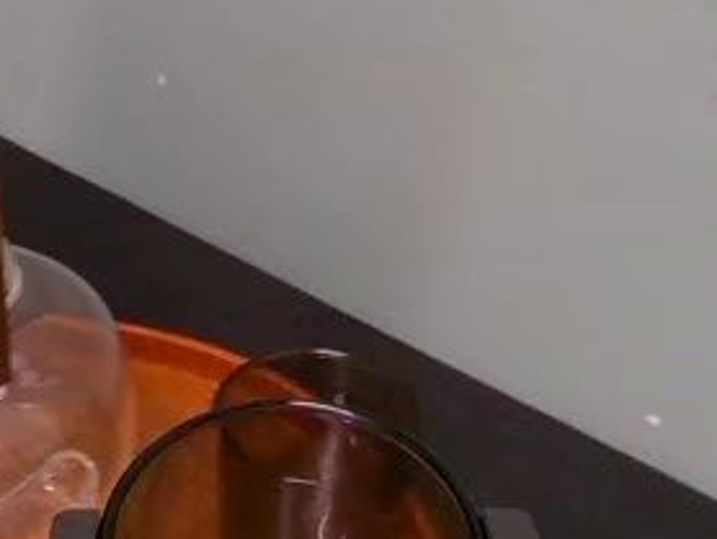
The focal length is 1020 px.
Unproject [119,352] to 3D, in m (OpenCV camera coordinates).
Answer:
(-0.080, 0.028, 0.336)

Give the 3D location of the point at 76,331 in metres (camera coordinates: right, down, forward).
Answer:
(-0.092, 0.020, 0.323)

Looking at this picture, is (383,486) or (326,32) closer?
(383,486)

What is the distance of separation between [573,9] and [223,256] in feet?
0.776

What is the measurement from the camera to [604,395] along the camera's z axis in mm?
432

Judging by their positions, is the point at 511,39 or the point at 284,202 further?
the point at 284,202

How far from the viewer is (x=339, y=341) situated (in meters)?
0.481

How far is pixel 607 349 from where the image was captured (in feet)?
1.390

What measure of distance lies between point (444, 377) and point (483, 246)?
0.062m

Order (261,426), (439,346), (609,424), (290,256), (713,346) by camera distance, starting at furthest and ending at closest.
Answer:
(290,256), (439,346), (609,424), (713,346), (261,426)

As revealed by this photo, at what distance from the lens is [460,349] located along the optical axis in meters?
0.474

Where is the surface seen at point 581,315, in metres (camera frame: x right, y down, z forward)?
(0.090, 0.019, 0.426)

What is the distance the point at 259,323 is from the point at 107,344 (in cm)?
16.0

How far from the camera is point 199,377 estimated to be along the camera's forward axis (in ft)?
1.405

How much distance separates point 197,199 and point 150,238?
34mm

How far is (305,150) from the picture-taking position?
1.622ft

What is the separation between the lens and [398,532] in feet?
0.644

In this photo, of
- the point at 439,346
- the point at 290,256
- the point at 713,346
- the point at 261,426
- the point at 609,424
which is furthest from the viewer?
the point at 290,256

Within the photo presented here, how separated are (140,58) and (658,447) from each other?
33.1 cm

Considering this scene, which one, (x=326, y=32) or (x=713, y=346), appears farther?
(x=326, y=32)

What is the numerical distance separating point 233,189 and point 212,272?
0.153 ft

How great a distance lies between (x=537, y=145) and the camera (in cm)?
41.2

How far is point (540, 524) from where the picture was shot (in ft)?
1.251
